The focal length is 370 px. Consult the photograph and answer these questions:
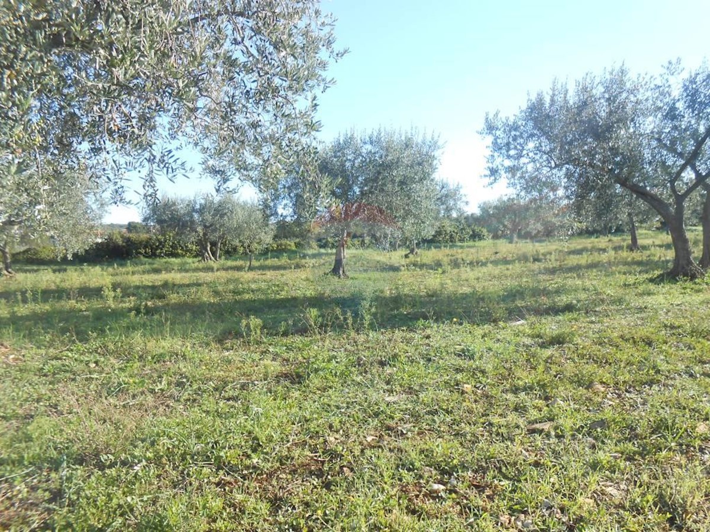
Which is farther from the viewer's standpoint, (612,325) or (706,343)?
(612,325)

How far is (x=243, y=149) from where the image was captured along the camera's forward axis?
17.3ft

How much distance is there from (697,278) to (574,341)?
27.9 ft

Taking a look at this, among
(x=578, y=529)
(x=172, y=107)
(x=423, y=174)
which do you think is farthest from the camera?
(x=423, y=174)

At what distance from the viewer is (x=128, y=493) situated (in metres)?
2.84

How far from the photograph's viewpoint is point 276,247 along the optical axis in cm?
3831

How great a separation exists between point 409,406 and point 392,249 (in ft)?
46.1

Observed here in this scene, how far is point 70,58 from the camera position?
405 cm

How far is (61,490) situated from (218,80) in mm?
4549

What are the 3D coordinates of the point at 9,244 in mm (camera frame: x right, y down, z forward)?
(-17440, -1091, 18766)

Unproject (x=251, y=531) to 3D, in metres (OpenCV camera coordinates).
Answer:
(-0.71, 1.83, 2.56)

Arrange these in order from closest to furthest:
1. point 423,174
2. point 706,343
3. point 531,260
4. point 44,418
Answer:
point 44,418
point 706,343
point 423,174
point 531,260

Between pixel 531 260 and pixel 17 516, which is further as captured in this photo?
pixel 531 260

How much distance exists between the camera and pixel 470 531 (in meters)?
2.52

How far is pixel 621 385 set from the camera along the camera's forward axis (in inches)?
182

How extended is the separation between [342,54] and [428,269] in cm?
1430

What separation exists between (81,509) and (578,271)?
16.3 m

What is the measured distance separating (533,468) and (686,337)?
5027mm

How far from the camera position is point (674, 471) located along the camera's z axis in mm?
2943

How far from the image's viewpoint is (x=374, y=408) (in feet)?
13.7

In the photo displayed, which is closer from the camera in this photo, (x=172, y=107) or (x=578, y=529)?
(x=578, y=529)

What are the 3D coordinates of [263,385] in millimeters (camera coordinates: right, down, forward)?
(-1211, 1587, 4922)

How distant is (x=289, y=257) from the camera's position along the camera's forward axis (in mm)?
31250
